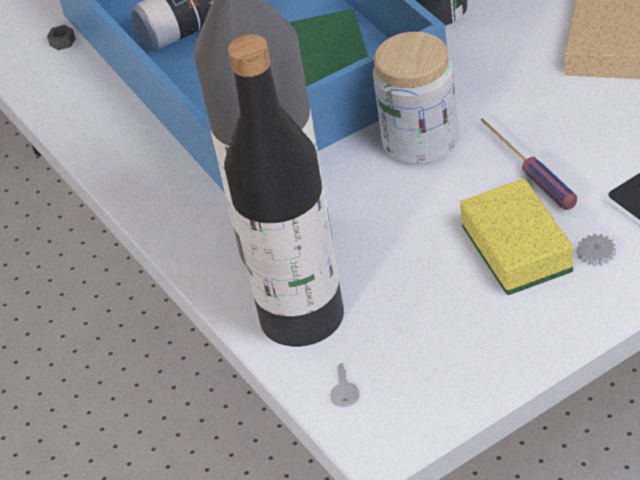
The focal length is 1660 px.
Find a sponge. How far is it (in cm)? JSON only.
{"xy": [516, 236], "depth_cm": 146.1}
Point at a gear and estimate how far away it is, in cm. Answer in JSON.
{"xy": [596, 250], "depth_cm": 147.2}
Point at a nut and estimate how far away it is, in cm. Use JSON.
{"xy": [61, 37], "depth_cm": 179.5}
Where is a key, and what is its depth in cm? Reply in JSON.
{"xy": [344, 390], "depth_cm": 140.0}
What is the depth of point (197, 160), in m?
1.635
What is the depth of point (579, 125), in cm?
160.5
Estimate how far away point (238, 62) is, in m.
1.259
